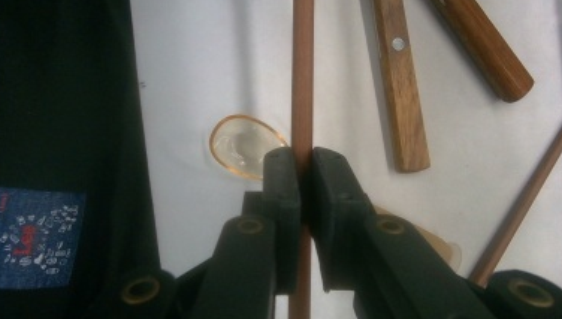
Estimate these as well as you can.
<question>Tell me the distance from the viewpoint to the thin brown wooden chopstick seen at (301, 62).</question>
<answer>8.9 cm.</answer>
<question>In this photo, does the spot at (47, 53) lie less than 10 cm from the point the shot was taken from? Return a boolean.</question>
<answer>False</answer>
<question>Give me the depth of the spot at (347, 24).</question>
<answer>16.1 cm.</answer>
